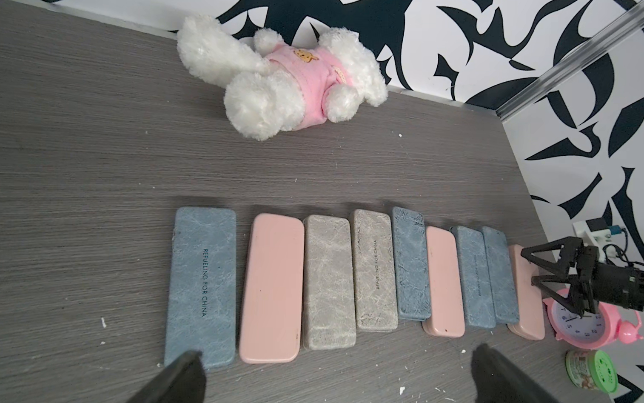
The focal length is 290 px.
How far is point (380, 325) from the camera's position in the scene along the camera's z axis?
375 mm

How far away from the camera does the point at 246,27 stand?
486mm

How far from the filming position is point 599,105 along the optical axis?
2.089 feet

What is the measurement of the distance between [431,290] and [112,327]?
40.7cm

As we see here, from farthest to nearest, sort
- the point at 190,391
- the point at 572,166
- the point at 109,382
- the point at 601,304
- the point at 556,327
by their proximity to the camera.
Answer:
the point at 572,166 → the point at 556,327 → the point at 601,304 → the point at 109,382 → the point at 190,391

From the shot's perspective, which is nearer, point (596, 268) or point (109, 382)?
point (109, 382)

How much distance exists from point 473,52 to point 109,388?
793mm

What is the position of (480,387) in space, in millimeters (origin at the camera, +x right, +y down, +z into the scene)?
(52, 57, 90)

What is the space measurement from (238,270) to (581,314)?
55.8cm

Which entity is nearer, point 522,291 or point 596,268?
point 596,268

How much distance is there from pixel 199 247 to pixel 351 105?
25.8 centimetres

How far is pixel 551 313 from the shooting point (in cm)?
55.9

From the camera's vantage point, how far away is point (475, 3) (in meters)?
0.52

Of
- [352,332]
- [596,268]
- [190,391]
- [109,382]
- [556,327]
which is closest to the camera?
[190,391]

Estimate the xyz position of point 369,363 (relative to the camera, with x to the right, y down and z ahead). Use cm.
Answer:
(6.6, 20.8, 38.6)

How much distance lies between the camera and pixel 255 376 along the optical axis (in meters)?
0.33

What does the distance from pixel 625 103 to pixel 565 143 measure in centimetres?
12.6

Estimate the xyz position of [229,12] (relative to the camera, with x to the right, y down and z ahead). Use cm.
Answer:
(-14.4, -27.8, 46.1)

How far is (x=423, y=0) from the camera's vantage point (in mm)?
498

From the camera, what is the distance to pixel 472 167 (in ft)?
2.14

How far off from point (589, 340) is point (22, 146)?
89.7cm

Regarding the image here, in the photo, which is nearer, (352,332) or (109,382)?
(109,382)

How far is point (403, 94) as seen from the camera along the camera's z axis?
64.9cm
